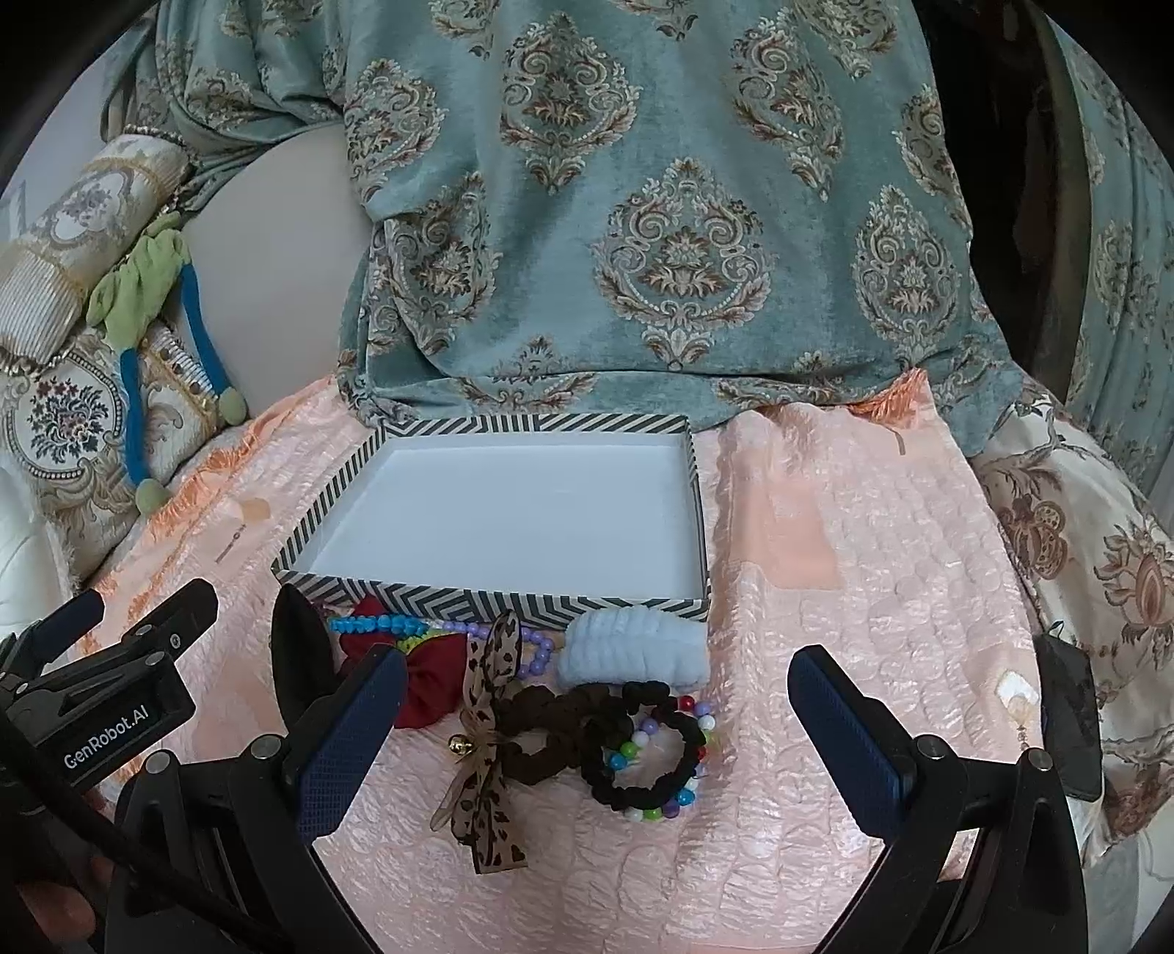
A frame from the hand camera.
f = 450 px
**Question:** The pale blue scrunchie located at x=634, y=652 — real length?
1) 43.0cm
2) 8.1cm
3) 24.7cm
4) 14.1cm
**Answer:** 2)

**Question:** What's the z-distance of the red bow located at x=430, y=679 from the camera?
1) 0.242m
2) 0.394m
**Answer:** 1)

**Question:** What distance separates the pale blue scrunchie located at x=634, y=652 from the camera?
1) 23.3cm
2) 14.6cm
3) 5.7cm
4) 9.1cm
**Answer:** 1)

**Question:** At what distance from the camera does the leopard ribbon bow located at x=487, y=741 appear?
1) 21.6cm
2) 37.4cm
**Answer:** 1)

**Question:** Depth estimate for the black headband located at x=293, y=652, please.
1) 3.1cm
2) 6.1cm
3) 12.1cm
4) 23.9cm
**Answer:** 4)

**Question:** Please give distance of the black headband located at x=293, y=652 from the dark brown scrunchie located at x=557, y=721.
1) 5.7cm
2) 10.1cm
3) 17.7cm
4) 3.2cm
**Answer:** 3)

